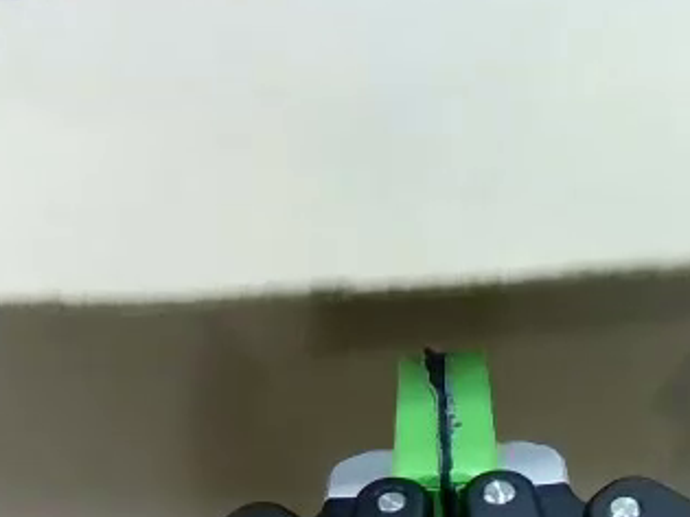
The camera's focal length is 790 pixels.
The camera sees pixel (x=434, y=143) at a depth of 15.8 cm.
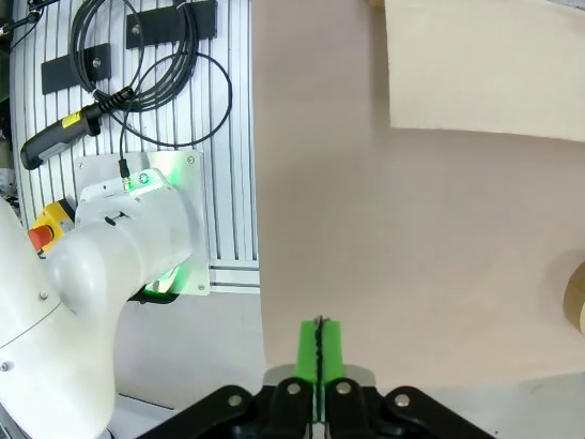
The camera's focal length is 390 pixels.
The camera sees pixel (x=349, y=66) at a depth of 37.8 cm.
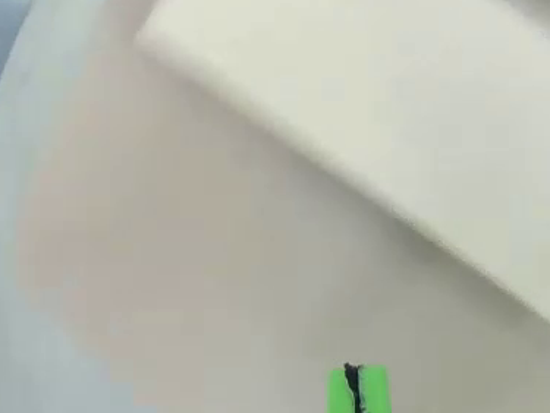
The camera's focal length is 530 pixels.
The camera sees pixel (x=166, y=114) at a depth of 47.7 cm.
